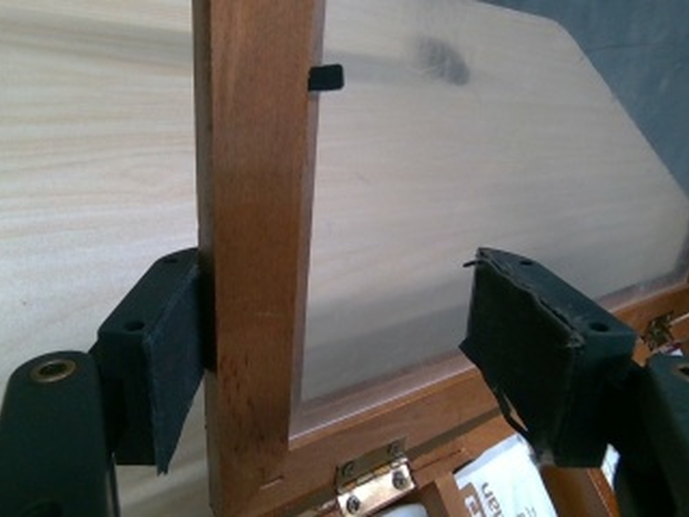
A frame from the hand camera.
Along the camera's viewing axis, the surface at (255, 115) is 0.071 metres out.
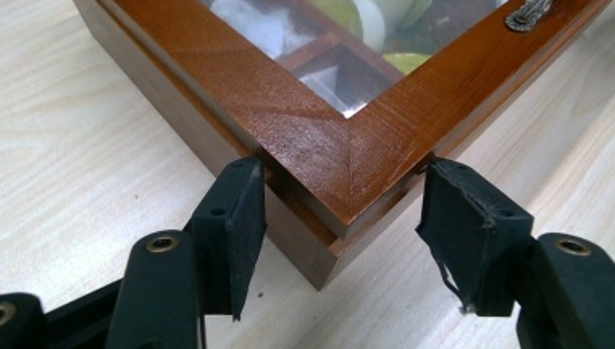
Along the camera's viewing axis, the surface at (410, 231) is 0.156 metres out.
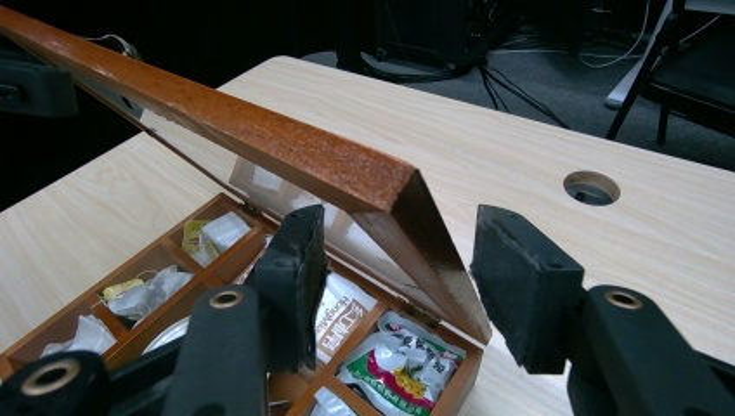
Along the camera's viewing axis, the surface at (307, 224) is 0.086 metres out.
